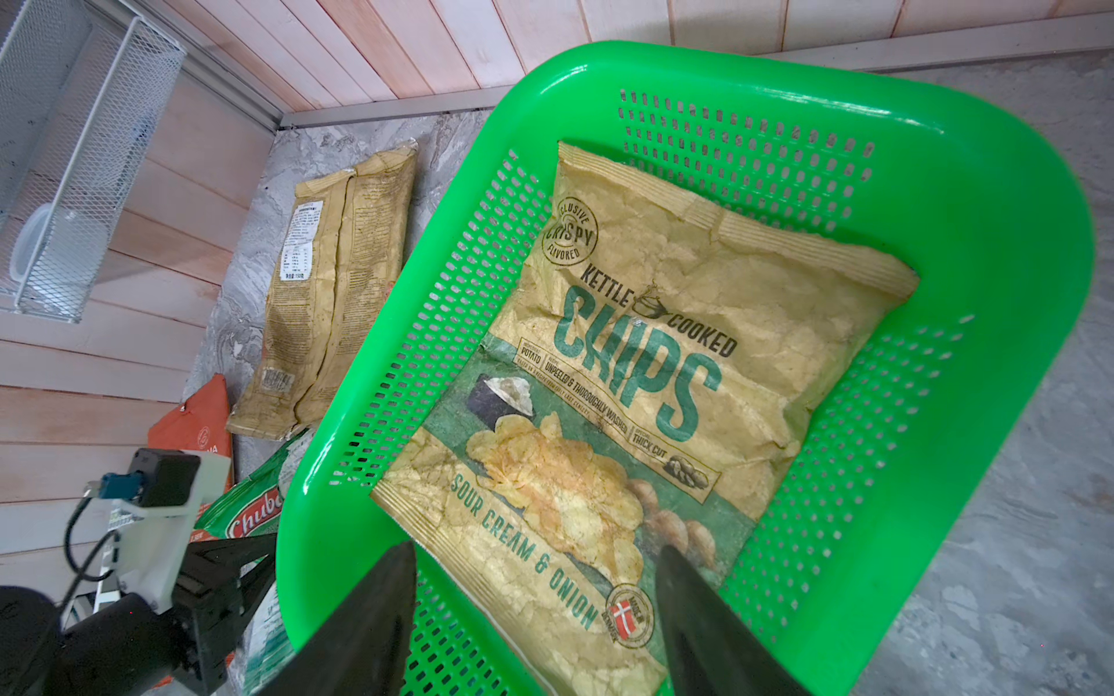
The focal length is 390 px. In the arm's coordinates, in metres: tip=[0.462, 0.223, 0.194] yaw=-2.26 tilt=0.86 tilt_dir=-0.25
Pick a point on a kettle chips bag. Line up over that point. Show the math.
Kettle chips bag: at (662, 373)
Where the gripper would land: (655, 511)
Offset right in the picture ≈ 0.012 m
Offset up in the picture ≈ 0.072 m
Picture right, in the arm's axes = (cos(yaw), sin(yaw)) = (cos(-2.26), sin(-2.26)) = (-0.636, -0.772)
Picture up, in the arm's axes = (-sin(yaw), cos(yaw)) = (0.772, -0.636)
Move = offset right × picture right + offset up × picture up = 0.012 × (-0.636, -0.772) + 0.072 × (0.772, -0.636) = (0.048, -0.055) m
New position = tip + move = (0.462, 0.223) + (0.048, -0.055) = (0.510, 0.168) m
Length of the move = √(0.048² + (-0.055)²) = 0.073 m
Lined up before the move (within 0.02 m)? 0.073 ≥ 0.02, so no
